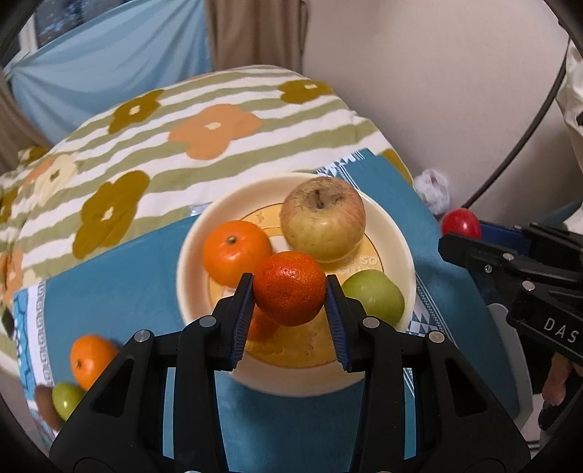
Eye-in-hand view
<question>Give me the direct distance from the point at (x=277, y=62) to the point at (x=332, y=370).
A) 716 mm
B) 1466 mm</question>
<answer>B</answer>
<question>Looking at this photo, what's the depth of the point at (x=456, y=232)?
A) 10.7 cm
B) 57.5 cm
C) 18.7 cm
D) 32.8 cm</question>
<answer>A</answer>
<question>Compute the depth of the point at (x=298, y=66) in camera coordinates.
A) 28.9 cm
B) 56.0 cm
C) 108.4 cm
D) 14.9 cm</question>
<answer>C</answer>
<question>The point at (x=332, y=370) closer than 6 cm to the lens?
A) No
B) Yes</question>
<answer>A</answer>
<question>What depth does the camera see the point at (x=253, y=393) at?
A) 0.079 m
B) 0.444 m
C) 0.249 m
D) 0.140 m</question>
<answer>D</answer>
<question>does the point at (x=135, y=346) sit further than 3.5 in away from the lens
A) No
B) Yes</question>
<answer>A</answer>
